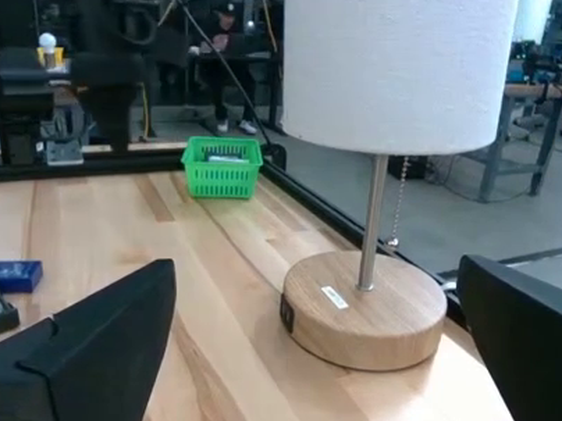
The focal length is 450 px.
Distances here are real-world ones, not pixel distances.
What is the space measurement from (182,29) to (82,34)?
0.331ft

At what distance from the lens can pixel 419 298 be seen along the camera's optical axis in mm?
379

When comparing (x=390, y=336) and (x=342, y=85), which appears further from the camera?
(x=390, y=336)

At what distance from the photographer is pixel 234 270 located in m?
0.471

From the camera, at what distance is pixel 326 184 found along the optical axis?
339.7 cm

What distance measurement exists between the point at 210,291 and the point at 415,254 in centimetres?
216.7

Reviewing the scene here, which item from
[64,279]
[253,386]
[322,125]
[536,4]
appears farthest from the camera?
[536,4]

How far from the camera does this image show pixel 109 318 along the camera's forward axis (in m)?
0.075

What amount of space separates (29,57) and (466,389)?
65.7cm

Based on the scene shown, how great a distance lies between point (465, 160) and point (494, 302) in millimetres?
4123

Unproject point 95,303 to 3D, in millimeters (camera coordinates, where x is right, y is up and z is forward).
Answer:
(-33, -17, 81)

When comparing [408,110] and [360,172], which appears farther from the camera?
[360,172]

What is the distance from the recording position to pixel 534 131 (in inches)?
172.27

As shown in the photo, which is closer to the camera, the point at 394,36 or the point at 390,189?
the point at 394,36

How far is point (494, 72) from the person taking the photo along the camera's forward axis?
0.277 m

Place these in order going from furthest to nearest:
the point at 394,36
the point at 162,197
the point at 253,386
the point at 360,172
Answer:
1. the point at 360,172
2. the point at 162,197
3. the point at 253,386
4. the point at 394,36

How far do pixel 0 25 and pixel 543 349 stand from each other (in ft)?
2.320

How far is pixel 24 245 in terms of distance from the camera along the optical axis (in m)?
0.488

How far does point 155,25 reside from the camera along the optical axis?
42.5 cm

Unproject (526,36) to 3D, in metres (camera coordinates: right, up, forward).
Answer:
(1.627, 1.152, 2.960)

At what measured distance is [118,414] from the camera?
0.078 meters

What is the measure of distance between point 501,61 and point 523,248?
268.2cm

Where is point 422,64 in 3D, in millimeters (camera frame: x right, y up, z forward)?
(80, 83, 256)
